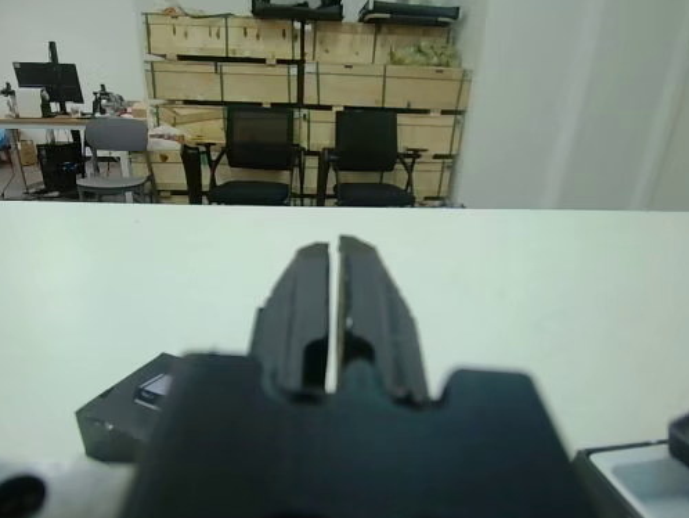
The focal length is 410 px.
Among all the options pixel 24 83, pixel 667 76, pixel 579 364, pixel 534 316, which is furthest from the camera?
pixel 24 83

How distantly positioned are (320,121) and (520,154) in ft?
4.278

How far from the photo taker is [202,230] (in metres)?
0.536

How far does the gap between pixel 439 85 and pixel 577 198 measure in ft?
3.748

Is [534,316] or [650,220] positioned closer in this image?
[534,316]

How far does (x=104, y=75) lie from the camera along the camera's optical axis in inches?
132.37

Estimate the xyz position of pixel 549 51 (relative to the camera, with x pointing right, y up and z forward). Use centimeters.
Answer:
(118.1, 118.9, 246.1)

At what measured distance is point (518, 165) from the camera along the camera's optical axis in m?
2.647

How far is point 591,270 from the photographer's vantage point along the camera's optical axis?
45.2 centimetres

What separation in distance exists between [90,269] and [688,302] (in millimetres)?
571

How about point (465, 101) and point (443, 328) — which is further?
point (465, 101)

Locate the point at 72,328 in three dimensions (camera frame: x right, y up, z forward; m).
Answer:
(-0.200, -0.051, 0.291)

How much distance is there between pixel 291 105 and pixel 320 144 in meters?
0.345

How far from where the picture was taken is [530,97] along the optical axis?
2.538 meters

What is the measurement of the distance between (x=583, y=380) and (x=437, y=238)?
306 mm

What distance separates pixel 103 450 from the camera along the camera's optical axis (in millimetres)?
167

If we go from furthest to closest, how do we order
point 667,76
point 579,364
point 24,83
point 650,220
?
1. point 24,83
2. point 667,76
3. point 650,220
4. point 579,364

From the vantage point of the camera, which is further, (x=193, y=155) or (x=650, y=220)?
(x=193, y=155)

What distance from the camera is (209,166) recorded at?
2660mm

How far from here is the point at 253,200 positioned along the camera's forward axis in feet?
8.081

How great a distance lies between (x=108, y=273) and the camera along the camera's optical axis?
38.9 cm

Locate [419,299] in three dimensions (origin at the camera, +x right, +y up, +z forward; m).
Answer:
(0.067, -0.037, 0.364)

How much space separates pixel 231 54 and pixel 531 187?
2181 millimetres
